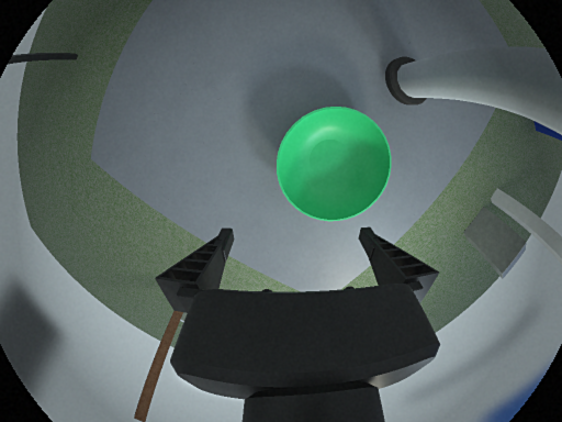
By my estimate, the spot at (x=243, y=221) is 38.3cm from the camera.
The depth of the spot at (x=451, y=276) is 166.3cm.
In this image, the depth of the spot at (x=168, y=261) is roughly 159.7cm.
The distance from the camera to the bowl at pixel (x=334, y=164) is 31.8cm.
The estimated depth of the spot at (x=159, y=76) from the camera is 24.5cm.
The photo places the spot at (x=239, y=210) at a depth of 37.1cm.
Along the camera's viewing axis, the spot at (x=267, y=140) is 30.7cm out.
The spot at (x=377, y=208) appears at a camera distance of 35.9cm.
